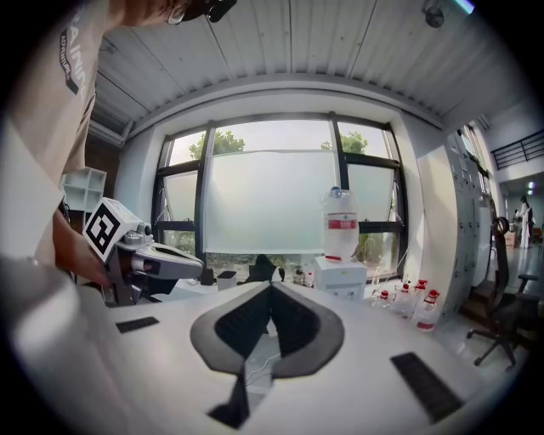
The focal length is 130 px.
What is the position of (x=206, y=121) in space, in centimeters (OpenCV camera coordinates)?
(-96.4, -141.6, 148.6)

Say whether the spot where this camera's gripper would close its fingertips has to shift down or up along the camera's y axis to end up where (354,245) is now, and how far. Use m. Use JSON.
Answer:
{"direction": "down", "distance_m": 0.118}

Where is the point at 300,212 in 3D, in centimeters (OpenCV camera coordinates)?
(30.5, -5.8, 140.7)

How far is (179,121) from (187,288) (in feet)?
7.369

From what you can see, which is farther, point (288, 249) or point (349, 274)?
point (288, 249)

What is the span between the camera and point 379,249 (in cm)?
145.8

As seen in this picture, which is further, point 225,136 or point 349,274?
point 225,136

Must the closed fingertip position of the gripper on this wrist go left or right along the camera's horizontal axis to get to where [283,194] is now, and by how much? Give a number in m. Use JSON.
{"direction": "right", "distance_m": 0.124}

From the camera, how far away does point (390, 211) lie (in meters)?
1.352

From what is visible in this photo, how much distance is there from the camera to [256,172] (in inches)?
57.95

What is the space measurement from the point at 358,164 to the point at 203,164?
1.937 m

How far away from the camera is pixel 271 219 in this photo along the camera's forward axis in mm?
1433

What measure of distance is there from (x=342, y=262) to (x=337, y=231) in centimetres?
20.5

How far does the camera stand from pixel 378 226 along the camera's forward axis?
1.257 metres

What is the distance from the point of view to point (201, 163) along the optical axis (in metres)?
1.459

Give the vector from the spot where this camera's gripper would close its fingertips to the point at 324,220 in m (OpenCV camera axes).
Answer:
(0.345, -0.037, 0.707)

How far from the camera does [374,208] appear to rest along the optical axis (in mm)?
1349

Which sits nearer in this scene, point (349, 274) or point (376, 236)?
point (349, 274)

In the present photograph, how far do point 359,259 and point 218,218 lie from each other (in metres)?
1.894

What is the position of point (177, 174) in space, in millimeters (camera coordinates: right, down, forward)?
(-1440, -653, 1613)

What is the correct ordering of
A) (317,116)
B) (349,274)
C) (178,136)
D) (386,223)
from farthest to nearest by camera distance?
(178,136), (317,116), (386,223), (349,274)

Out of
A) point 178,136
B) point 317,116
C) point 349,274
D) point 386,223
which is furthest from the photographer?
point 178,136

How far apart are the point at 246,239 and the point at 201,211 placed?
2.096 feet

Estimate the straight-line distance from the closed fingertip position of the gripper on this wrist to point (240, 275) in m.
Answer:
1.536

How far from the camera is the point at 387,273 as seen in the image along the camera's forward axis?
1.326m

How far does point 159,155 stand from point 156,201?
747 millimetres

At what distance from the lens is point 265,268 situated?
1139mm
